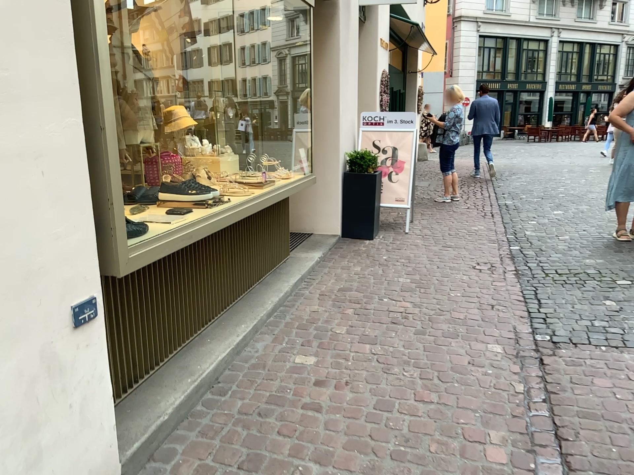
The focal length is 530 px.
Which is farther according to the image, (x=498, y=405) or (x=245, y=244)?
(x=245, y=244)

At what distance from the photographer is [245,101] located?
181 inches

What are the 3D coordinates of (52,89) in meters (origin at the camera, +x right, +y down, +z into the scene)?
(-0.75, -0.43, 1.52)

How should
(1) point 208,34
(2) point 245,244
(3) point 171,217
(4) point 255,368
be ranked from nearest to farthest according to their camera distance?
(3) point 171,217 < (4) point 255,368 < (2) point 245,244 < (1) point 208,34

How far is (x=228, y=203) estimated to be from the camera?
9.34 feet

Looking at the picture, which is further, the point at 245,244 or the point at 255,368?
the point at 245,244

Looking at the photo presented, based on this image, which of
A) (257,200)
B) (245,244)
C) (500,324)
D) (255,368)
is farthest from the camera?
(245,244)

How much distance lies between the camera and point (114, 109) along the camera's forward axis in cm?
180

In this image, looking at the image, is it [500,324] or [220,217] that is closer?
[220,217]

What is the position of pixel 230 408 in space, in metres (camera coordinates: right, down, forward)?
(-0.38, 0.80, 2.47)

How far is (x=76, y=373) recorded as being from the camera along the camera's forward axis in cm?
167

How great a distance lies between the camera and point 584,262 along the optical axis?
467 centimetres

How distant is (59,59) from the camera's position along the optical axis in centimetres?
155

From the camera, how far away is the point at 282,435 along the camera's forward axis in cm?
226

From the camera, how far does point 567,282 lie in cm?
418

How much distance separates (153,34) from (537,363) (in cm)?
306

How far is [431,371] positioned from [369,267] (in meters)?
1.83

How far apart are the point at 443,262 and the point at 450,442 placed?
2668mm

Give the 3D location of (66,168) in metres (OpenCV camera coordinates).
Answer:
(-0.74, -0.21, 1.59)

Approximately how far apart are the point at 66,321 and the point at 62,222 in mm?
305

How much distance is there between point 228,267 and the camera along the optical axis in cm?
341

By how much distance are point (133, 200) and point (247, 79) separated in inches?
89.0

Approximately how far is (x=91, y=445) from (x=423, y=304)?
2513mm
